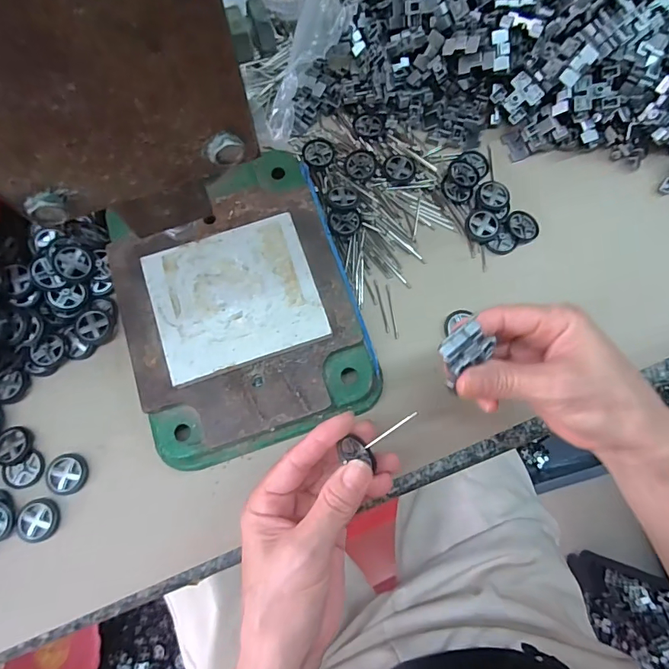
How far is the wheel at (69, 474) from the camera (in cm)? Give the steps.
Endpoints: (45, 474), (89, 474)
Real size ≈ 3.1 cm
Size in the image = 89 − 45 = 44 px
Focal length ≈ 430 px
Depth = focal length × real size ÷ size in the image = 430 × 3.1 ÷ 44 = 30.3 cm
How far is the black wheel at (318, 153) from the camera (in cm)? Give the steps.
Endpoints: (301, 153), (335, 153)
Real size ≈ 2.8 cm
Size in the image = 335 − 301 = 34 px
Depth = focal length × real size ÷ size in the image = 430 × 2.8 ÷ 34 = 35.4 cm
